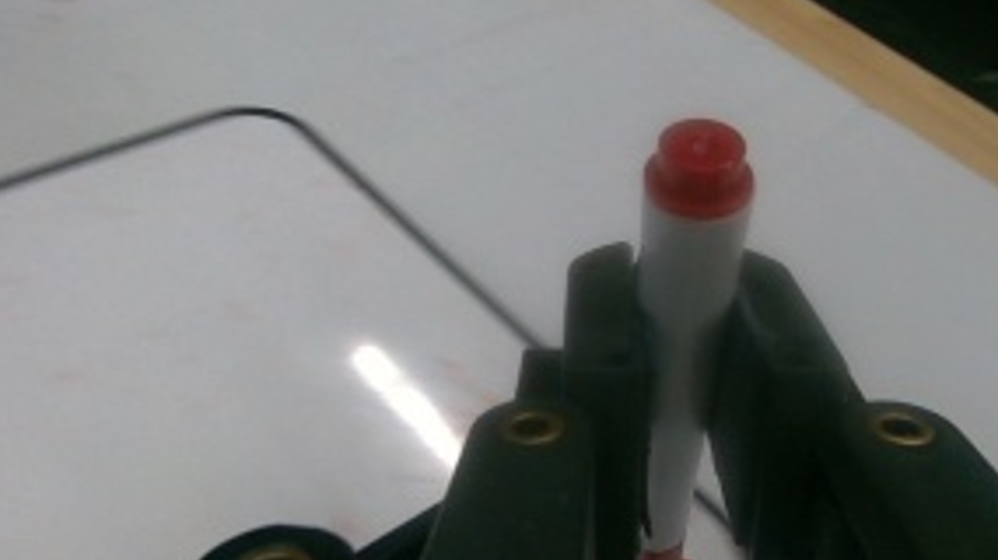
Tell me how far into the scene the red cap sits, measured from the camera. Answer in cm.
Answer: 7.8 cm.
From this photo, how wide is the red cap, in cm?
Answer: 1.1 cm.
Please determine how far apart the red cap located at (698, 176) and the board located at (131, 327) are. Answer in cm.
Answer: 15.7 cm.
